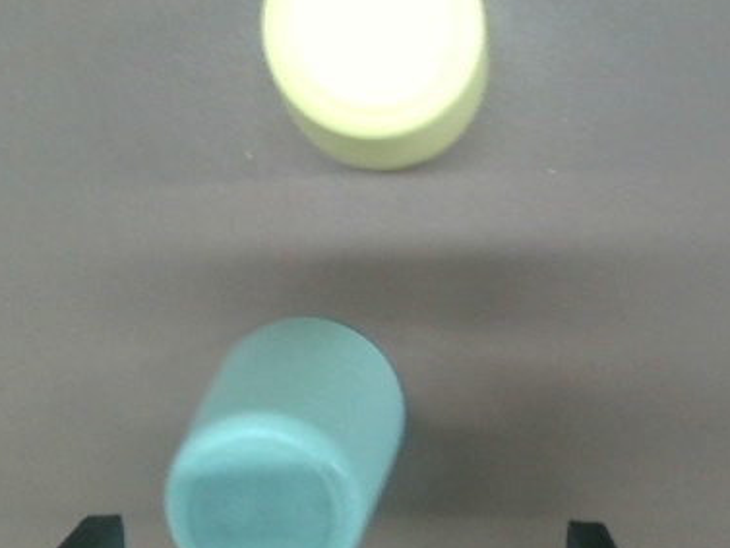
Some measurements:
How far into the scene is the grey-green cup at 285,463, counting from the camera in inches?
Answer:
Estimated at 8.0 inches.
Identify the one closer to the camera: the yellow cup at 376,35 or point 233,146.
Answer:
That's the yellow cup at 376,35.
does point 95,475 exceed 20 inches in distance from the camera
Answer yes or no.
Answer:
No
